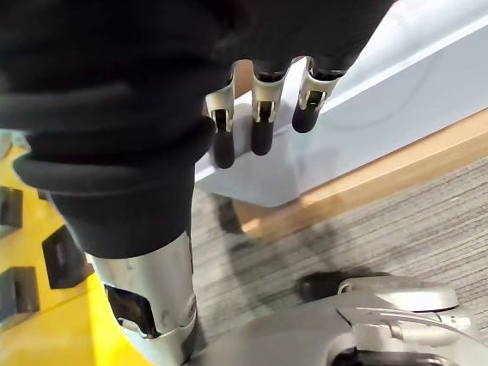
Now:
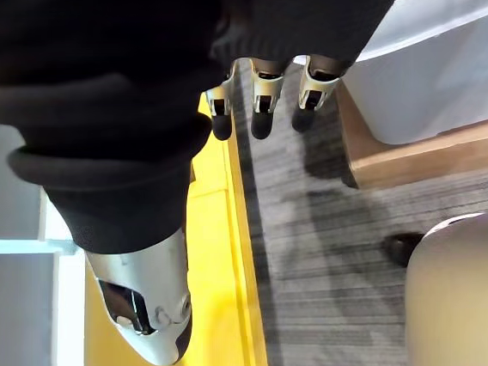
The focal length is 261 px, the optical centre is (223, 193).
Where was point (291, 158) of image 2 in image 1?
[208, 218]
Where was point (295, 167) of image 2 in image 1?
[213, 226]
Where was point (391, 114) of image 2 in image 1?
[246, 195]
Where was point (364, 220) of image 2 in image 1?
[278, 267]
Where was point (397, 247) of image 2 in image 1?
[306, 290]
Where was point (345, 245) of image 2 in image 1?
[267, 294]
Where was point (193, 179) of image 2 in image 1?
hidden
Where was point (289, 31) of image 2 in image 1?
on the gripper
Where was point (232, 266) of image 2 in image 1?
hidden
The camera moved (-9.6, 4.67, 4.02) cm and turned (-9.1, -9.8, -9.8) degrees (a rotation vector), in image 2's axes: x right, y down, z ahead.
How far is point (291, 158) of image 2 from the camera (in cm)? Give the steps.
Same point in image 1: (208, 218)
Lens distortion: small
Without the rotation = (208, 218) rotated by (9.1, 9.8, 9.8) degrees = (252, 177)
Parallax in x = 252 - 291 = -39 px
Pixels from centre = 252 - 223 = 29 px
Depth = (focal length * move right - pixels from centre * move ahead) / parallax = (261 * (-9.6) - 29 * 4.02) / (-39) = (-2505.6 - 116.58) / (-39) = -2622.18 / (-39) = 67.2 cm
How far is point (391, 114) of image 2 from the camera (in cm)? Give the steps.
Same point in image 1: (246, 195)
Lens distortion: small
Without the rotation = (246, 195) rotated by (9.1, 9.8, 9.8) degrees = (295, 161)
Parallax in x = 295 - 391 = -96 px
Pixels from centre = 295 - 223 = 72 px
Depth = (focal length * move right - pixels from centre * move ahead) / parallax = (261 * (-9.6) - 72 * 4.02) / (-96) = (-2505.6 - 289.44) / (-96) = -2795.04 / (-96) = 29.1 cm
